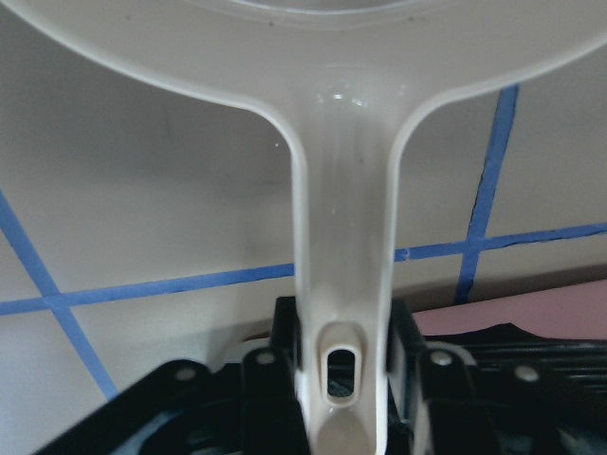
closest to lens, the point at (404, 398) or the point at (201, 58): point at (404, 398)
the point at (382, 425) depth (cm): 15
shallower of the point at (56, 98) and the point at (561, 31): point at (561, 31)
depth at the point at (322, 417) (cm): 16
